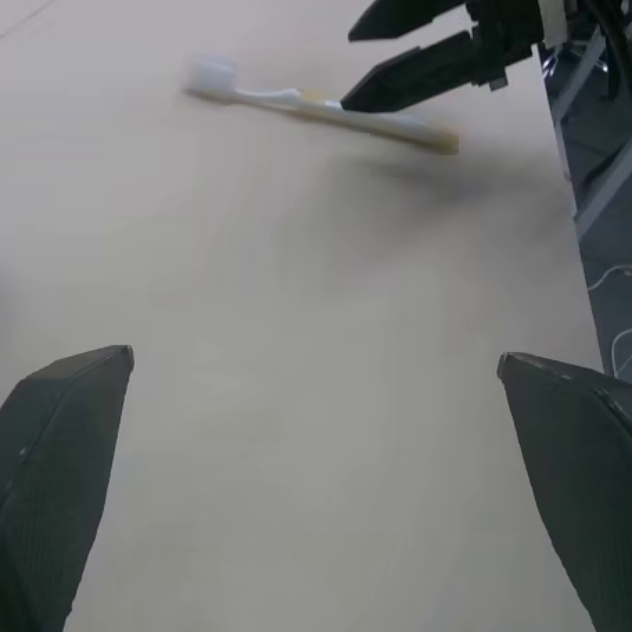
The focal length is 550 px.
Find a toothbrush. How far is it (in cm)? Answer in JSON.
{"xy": [212, 75], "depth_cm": 34.5}
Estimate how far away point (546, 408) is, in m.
0.09
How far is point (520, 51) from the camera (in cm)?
26.0
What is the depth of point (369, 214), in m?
0.29
